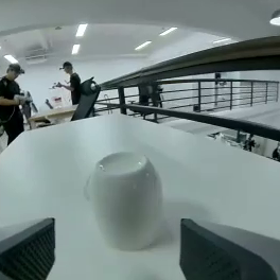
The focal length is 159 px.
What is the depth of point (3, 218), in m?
0.202
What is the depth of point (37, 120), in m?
1.706
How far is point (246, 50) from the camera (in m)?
0.305
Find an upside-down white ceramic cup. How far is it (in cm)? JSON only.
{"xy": [125, 197], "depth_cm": 12.6}
